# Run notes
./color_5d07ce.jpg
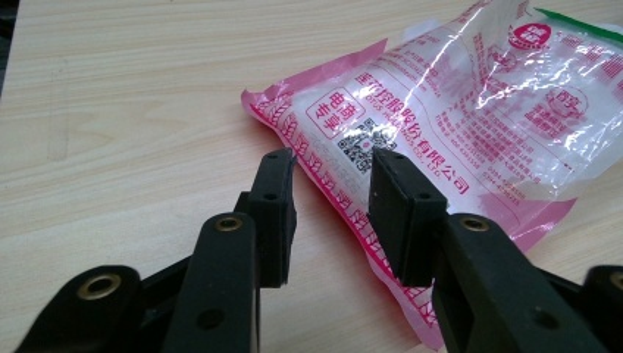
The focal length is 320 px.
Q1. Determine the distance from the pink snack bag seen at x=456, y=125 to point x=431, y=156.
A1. About 2.9 cm.

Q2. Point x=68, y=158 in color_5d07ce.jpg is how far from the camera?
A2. About 17.3 cm.

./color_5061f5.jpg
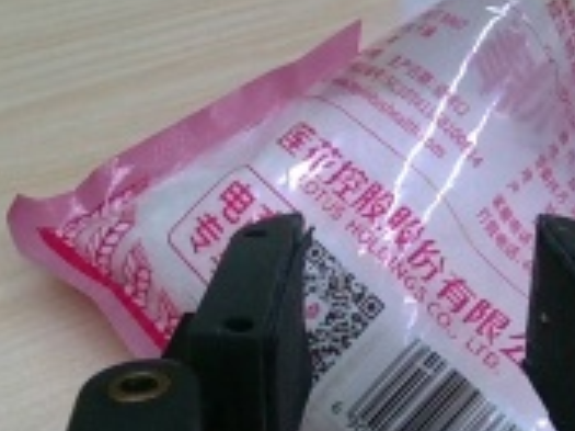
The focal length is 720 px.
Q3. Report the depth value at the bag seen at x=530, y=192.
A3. About 15.6 cm.

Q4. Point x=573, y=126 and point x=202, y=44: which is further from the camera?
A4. Point x=202, y=44.

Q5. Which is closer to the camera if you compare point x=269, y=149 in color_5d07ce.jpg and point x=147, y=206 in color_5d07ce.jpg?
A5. Point x=147, y=206 in color_5d07ce.jpg.

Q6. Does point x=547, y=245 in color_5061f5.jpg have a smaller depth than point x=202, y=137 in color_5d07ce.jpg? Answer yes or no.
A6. Yes.

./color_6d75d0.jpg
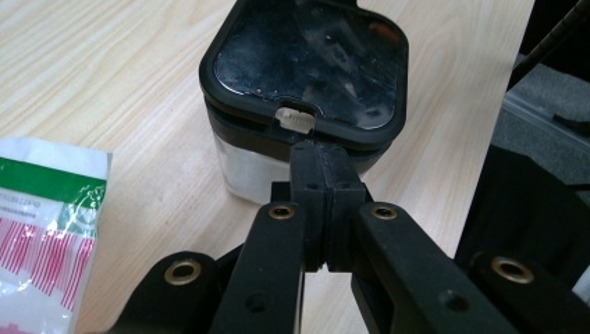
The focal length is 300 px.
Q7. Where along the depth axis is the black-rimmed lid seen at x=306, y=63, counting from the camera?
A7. About 11.6 cm.

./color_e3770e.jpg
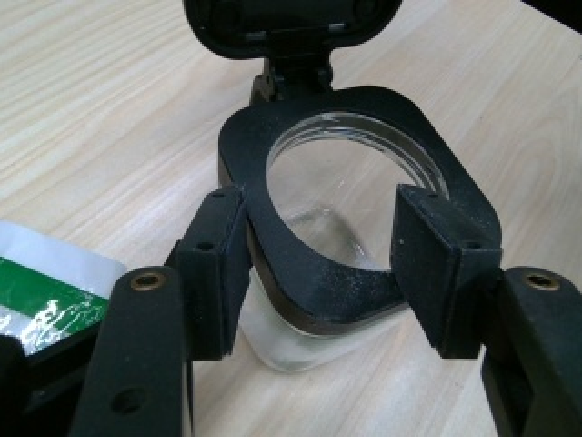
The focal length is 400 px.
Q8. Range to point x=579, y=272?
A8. About 22.2 cm.

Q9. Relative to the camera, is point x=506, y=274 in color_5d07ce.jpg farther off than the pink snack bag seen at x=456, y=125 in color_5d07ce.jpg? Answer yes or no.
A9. No.

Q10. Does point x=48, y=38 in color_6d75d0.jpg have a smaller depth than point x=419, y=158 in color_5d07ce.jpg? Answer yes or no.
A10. No.

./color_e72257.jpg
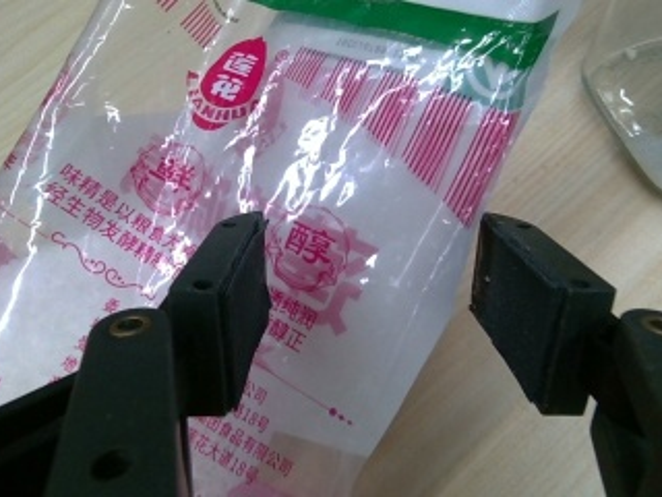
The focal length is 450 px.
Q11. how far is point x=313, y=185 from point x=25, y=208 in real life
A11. About 6.7 cm.

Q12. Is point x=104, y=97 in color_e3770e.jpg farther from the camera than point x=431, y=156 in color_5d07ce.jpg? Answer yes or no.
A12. Yes.

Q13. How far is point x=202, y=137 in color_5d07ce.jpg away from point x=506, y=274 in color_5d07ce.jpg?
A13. About 17.0 cm.

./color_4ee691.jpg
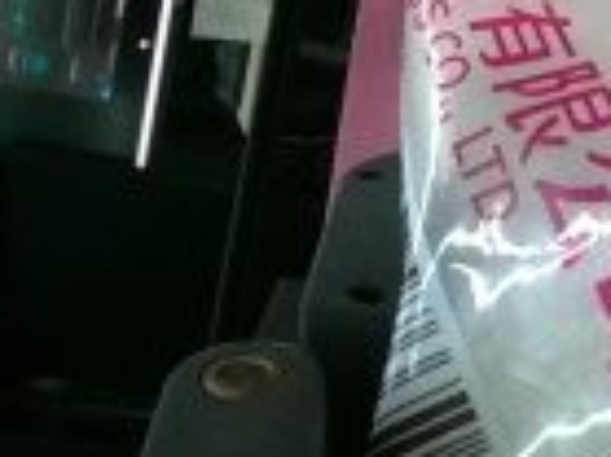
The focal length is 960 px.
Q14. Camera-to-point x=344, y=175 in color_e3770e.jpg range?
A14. About 22.6 cm.

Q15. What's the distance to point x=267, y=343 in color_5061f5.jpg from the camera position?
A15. About 7.9 cm.

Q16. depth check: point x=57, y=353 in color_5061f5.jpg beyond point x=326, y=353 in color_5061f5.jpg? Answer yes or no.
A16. Yes.

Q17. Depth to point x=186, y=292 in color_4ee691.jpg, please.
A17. About 187.3 cm.

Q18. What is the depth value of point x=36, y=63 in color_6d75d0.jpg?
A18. About 20.3 cm.

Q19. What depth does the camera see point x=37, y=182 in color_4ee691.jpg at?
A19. About 178.7 cm.

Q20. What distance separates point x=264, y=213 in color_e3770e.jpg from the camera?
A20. About 9.9 cm.

